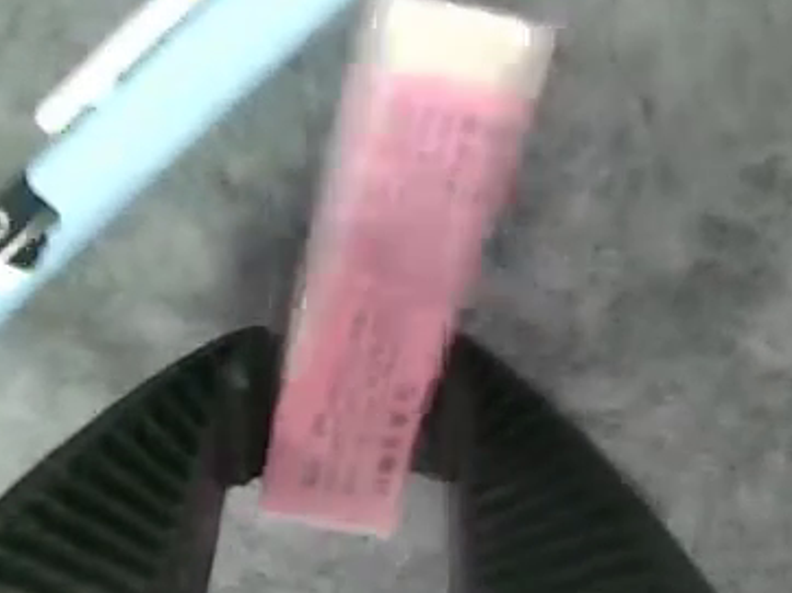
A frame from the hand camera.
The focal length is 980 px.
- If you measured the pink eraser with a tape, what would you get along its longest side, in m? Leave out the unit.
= 0.060
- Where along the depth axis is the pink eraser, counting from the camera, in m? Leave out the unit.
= 0.102
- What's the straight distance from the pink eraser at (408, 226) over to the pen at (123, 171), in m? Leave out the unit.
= 0.031
